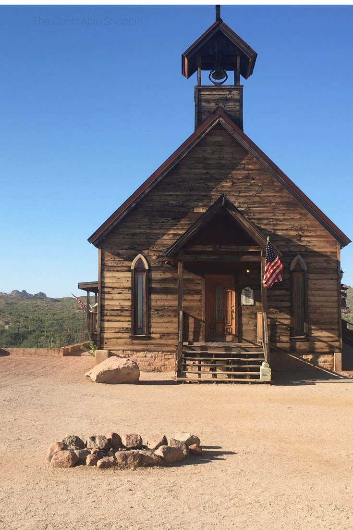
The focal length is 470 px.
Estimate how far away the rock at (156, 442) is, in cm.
676.6
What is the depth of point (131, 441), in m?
6.676
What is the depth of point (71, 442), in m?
6.707
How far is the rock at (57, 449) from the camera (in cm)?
639.8
